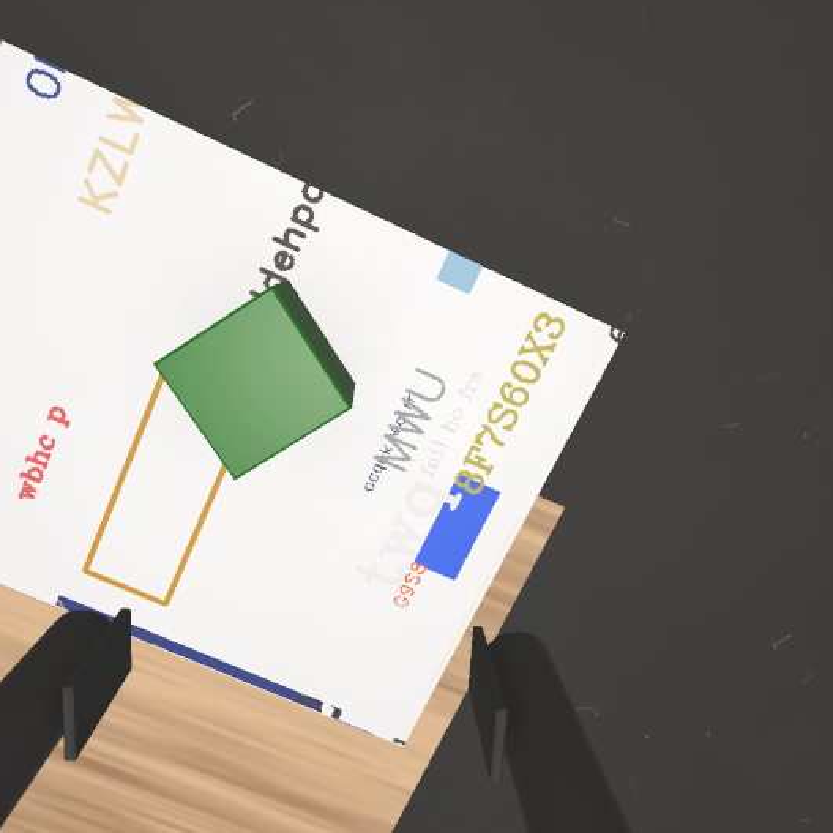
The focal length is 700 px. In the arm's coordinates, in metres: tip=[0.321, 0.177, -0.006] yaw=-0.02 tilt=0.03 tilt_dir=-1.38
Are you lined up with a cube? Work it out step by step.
Cube: at (259, 379)
Where the gripper would land: (323, 519)
Gap right in the picture ~ -0.014 m
Gap up in the picture ~ 0.044 m
Picture right, in the arm's axes = (cos(yaw), sin(yaw)) = (cos(-0.02), sin(-0.02)) = (1.000, -0.020)
Picture up, in the arm's axes = (-sin(yaw), cos(yaw)) = (0.020, 1.000)
Move = gap right * picture right + gap up * picture up = -0.014 * (1.000, -0.020) + 0.044 * (0.020, 1.000) = (-0.013, 0.044) m
New position = tip + move = (0.321, 0.177) + (-0.013, 0.044) = (0.308, 0.221) m
Length of the move = sqrt((-0.013)**2 + 0.044**2) = 0.046 m
Lined up (within 0.02 m)? 0.046 >= 0.02, so no
